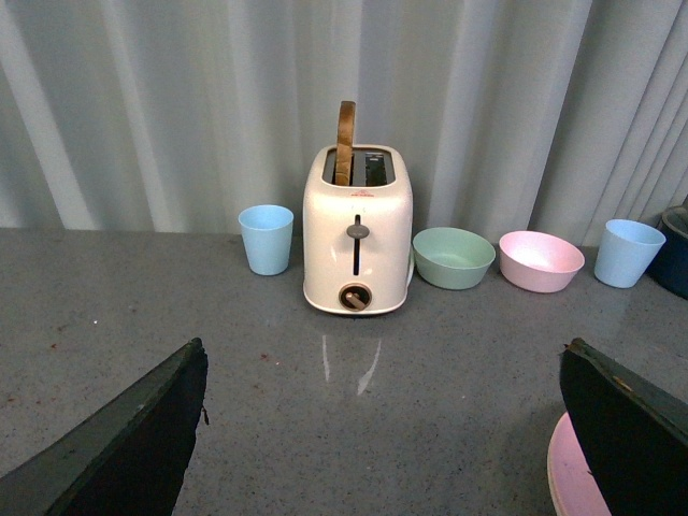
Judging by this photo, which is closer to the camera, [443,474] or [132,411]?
[132,411]

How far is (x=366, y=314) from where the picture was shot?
559 mm

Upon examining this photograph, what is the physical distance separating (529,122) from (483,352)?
33.5 centimetres

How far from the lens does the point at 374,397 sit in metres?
0.446

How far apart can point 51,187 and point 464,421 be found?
710 mm

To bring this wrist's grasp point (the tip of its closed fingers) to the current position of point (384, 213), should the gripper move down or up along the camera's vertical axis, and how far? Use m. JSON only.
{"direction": "up", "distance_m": 0.078}

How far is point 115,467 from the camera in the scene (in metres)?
0.066

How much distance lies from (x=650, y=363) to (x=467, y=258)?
271mm

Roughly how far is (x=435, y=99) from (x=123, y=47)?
43.2 cm

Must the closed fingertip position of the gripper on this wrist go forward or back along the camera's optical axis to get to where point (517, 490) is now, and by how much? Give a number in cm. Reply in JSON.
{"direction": "forward", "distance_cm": 26.2}

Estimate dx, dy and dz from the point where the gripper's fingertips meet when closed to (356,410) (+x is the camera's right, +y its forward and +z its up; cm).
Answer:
(0.4, 32.9, -12.5)

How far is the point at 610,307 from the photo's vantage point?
1.926 feet

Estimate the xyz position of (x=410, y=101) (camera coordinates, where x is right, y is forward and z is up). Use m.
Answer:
(0.100, 0.641, 0.244)

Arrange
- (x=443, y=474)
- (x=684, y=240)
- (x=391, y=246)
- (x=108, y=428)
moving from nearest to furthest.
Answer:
(x=108, y=428), (x=443, y=474), (x=391, y=246), (x=684, y=240)

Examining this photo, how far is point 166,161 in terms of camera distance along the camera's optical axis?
66.6 centimetres

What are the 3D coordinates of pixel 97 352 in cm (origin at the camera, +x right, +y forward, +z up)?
(-28.3, 48.9, -10.0)

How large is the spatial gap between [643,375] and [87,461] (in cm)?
57.3

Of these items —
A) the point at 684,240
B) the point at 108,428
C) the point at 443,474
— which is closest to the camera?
the point at 108,428

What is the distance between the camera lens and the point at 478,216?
725 mm

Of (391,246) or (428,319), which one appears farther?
(428,319)

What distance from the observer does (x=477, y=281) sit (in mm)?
611

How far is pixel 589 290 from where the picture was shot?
2.033 feet

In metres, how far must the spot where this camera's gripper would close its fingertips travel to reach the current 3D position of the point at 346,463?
0.319

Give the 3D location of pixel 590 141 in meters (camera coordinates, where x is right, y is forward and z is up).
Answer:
(0.362, 0.623, 0.180)

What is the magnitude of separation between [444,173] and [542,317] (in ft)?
0.844

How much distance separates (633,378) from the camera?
0.083 metres

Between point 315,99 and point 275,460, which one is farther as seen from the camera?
point 315,99
